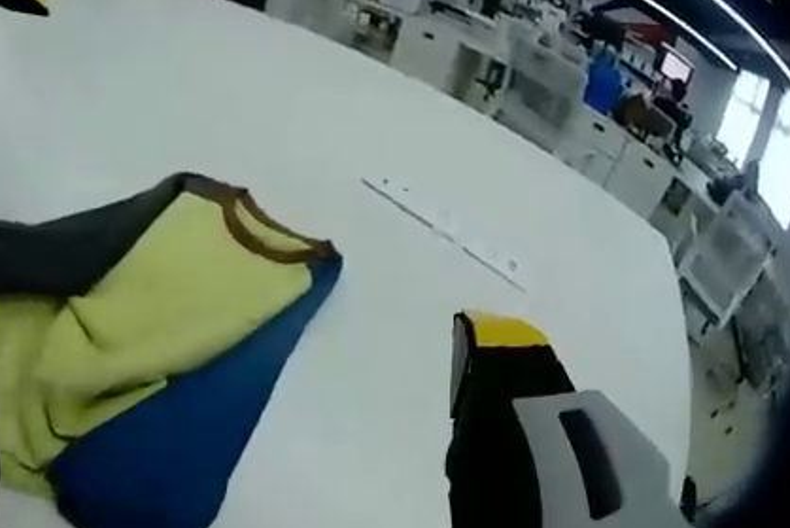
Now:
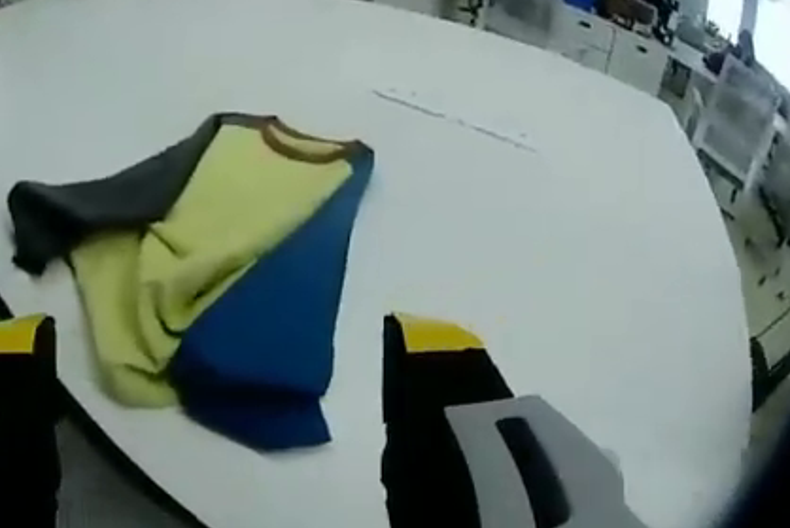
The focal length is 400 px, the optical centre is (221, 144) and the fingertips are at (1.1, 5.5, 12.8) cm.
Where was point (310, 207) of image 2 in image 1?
[254, 317]
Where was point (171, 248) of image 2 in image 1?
[86, 332]
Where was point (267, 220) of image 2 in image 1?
[202, 321]
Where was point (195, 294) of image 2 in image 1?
[98, 394]
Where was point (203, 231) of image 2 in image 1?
[126, 319]
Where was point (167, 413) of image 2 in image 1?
[42, 503]
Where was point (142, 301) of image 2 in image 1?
[32, 396]
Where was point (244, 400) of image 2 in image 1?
[121, 519]
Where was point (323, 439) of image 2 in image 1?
out of view
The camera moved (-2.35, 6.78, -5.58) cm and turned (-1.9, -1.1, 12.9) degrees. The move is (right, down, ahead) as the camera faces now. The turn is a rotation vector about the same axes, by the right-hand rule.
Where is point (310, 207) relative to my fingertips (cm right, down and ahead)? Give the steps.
In image 1: (254, 317)
Lens distortion: too large to triangulate
Estimated depth ≈ 35.5 cm
Right of the camera ≈ 8.2 cm
Down from the camera ≈ 5.7 cm
From the fingertips = (right, down, depth) − fingertips = (8.2, 5.7, 35.5) − (1.1, 5.5, 12.8) = (7.1, 0.2, 22.7) cm
Between the fingers? no
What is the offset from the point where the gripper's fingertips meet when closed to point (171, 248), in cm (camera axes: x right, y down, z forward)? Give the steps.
In image 1: (86, 332)
Lens distortion: too large to triangulate
Estimated depth ≈ 34.8 cm
Right of the camera ≈ -4.5 cm
Down from the camera ≈ 9.3 cm
From the fingertips = (right, down, depth) − fingertips = (-4.5, 9.3, 34.8) − (1.1, 5.5, 12.8) = (-5.6, 3.8, 22.0) cm
Between the fingers? no
